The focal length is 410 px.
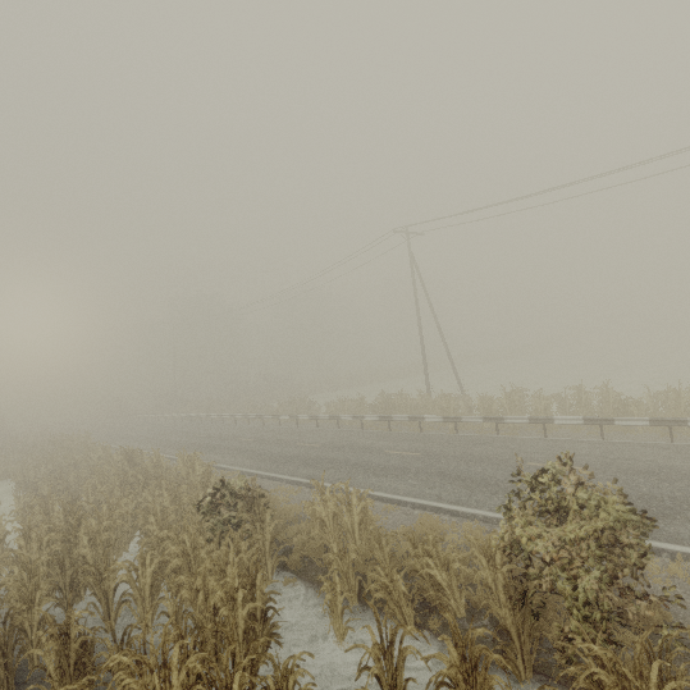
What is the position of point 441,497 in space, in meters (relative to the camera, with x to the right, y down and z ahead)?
(2.74, 4.39, 11.71)

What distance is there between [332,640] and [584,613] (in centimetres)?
431

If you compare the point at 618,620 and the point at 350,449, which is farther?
the point at 350,449

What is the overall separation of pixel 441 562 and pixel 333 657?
7.85 ft

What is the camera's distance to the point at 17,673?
24.5 feet

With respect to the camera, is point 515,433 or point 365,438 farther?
point 365,438

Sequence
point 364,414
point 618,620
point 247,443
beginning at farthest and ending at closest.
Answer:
point 364,414 > point 247,443 > point 618,620

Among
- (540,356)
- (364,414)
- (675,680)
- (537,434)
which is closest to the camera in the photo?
(675,680)

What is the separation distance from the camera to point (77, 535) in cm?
1015

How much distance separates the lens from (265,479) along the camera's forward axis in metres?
16.6

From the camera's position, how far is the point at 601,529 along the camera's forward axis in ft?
19.9

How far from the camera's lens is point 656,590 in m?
6.89

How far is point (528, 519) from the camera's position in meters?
6.09

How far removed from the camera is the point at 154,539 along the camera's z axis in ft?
30.1

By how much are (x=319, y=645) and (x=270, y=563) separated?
2456 millimetres

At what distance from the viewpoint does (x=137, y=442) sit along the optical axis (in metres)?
30.3

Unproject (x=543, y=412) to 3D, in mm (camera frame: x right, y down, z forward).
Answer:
(8667, 3015, 17957)

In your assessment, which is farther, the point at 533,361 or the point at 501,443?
the point at 533,361

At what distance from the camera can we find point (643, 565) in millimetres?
5439
